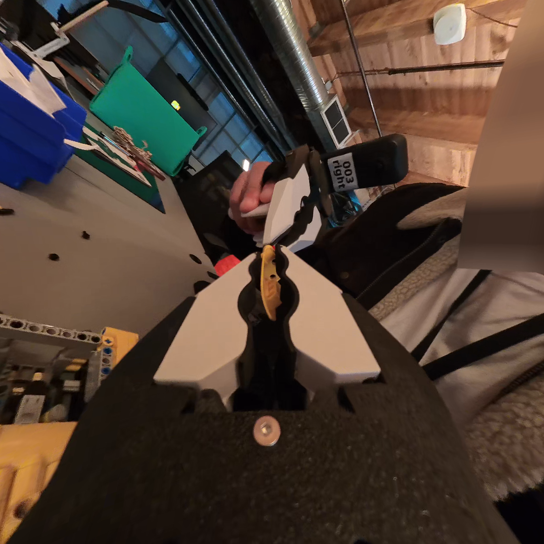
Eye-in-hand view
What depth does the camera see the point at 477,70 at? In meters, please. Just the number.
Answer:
2.282
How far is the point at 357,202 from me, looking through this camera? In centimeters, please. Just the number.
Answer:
442.4
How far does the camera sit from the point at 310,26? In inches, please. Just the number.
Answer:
130.9
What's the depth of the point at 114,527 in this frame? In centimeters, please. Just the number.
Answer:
3.8
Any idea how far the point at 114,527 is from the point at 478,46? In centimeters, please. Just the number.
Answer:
359.2
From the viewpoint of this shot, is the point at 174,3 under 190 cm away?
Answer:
no
